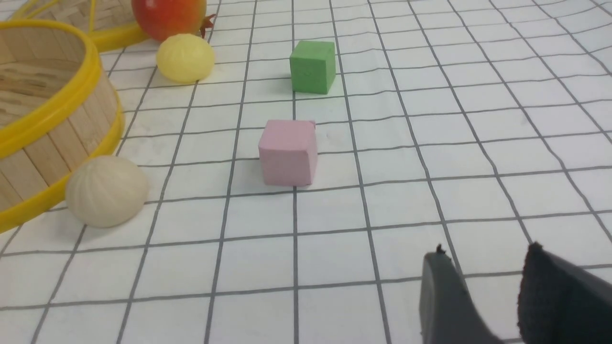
Q1. For this image, determine the depth of the surface at column 183, row 309. I need it in millimetres.
A1. 247 mm

Q2. For this image, determine the depth of the surface at column 226, row 49. I need it in millimetres.
A2. 484 mm

Q3. For this image, determine the depth of the surface at column 445, row 133. I need it in millimetres.
A3. 343 mm

Q4. For this image, determine the depth of the surface at column 256, row 314. I need it in millimetres.
A4. 241 mm

Q5. For this image, determine the depth of the surface at column 371, row 53. I need it in millimetres.
A5. 450 mm

Q6. For this image, determine the depth of the surface at column 463, row 241. I need it in millimetres.
A6. 265 mm

